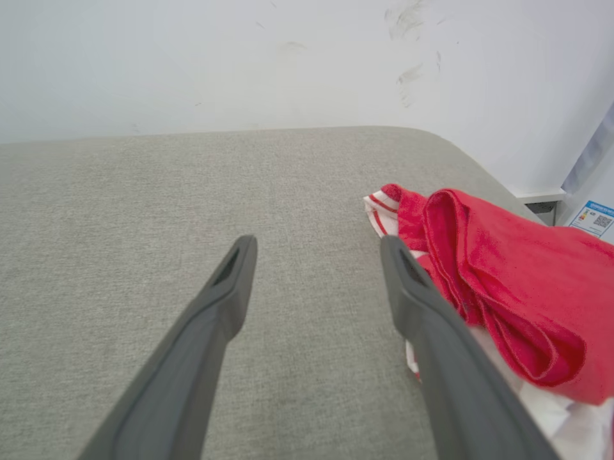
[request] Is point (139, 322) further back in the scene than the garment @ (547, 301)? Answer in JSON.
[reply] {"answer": true}
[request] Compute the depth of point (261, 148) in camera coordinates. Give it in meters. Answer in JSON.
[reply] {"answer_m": 0.347}
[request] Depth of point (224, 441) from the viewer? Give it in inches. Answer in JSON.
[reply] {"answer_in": 5.5}
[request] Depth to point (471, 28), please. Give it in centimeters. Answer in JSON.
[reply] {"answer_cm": 50.9}
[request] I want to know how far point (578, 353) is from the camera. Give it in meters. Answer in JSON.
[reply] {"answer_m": 0.120}
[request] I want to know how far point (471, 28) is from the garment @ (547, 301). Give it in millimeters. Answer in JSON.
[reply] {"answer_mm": 546}
